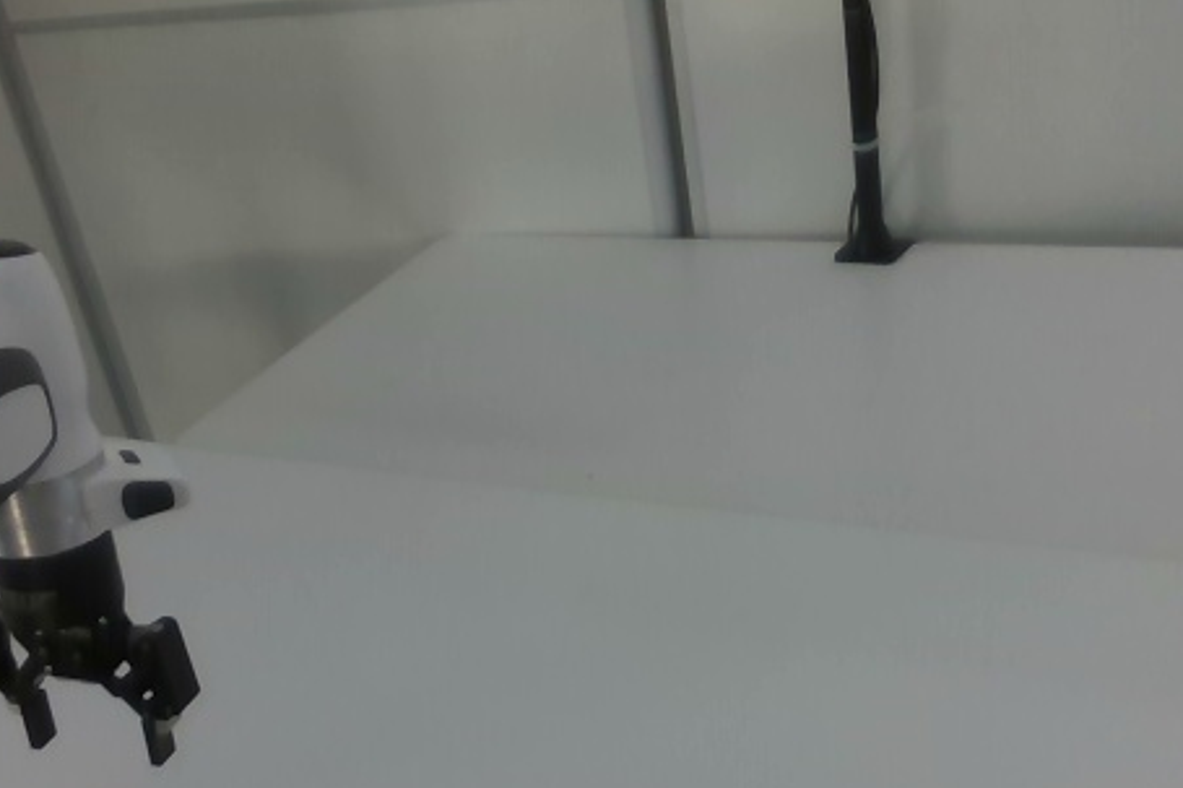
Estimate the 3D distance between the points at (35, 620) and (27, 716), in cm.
11.0
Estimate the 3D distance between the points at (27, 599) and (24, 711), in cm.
11.9
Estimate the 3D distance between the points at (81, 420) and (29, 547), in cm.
8.2
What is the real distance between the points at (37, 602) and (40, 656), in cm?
5.9
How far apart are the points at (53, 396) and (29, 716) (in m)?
0.252
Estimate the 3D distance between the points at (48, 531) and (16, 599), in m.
0.058
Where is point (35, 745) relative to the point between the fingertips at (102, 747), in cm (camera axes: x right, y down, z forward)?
-4.7, -0.1, 0.3
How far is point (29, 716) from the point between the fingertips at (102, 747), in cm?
5.2
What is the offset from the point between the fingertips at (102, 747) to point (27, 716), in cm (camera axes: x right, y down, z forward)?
-4.8, -2.2, -0.8
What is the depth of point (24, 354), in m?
0.880
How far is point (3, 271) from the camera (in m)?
0.875
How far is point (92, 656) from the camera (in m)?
1.005
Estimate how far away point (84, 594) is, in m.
0.975
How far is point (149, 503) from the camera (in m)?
0.976
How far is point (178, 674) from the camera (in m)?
1.021
